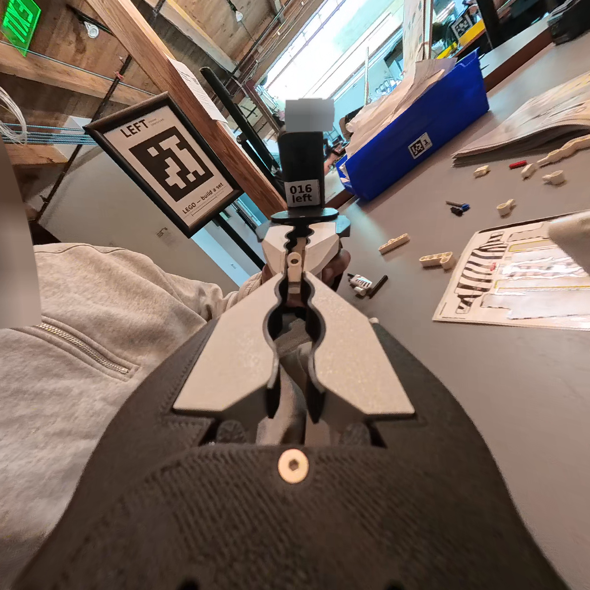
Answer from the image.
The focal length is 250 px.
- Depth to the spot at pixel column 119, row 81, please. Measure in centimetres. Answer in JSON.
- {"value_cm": 307.7}
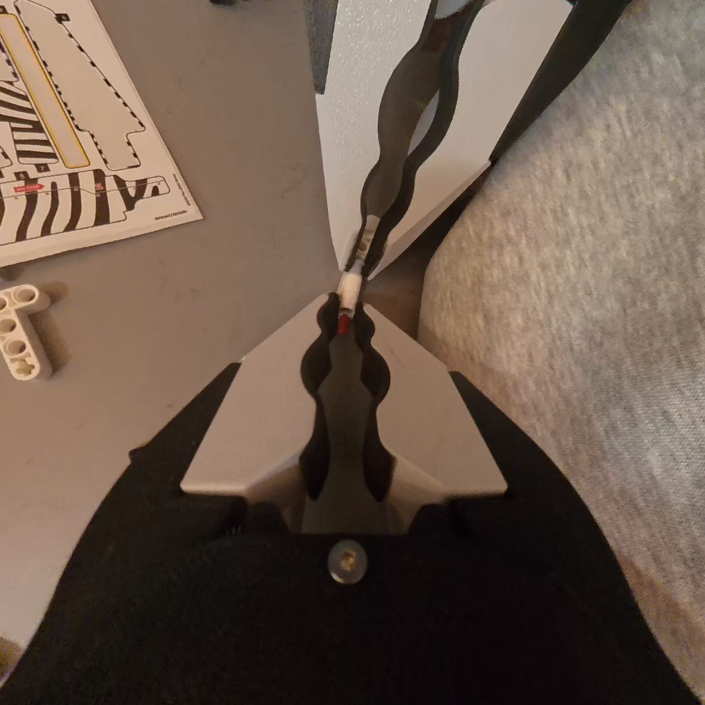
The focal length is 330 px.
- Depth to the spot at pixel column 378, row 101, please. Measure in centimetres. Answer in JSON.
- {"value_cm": 9.7}
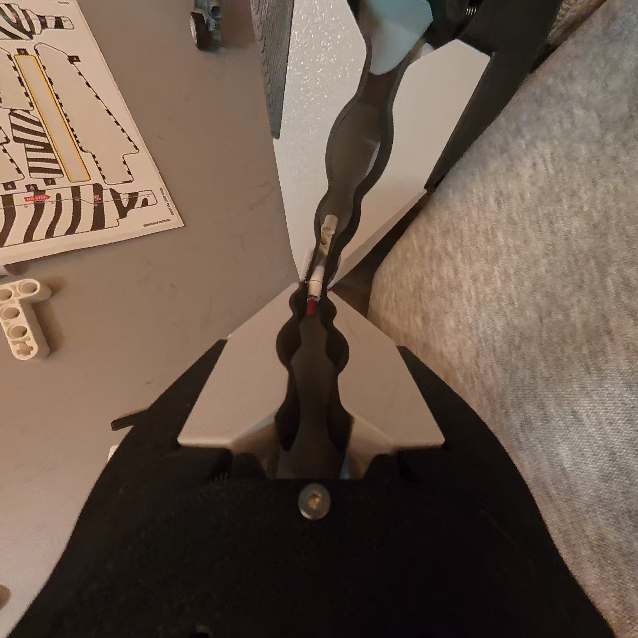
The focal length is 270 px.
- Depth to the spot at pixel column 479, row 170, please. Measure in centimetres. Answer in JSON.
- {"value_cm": 10.7}
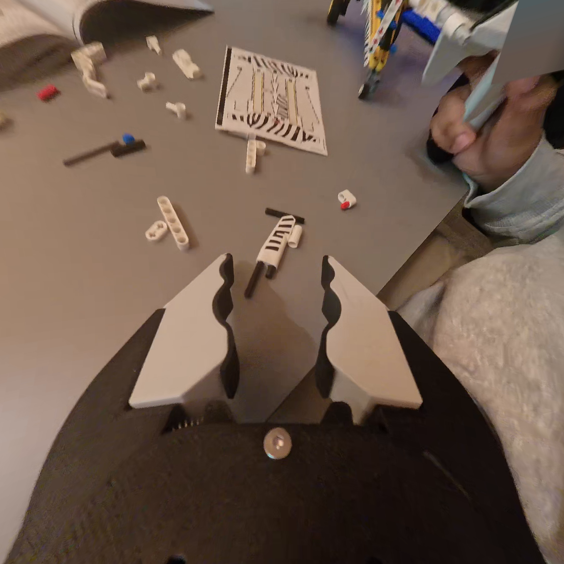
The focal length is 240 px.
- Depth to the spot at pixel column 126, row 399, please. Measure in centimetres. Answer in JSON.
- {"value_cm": 6.2}
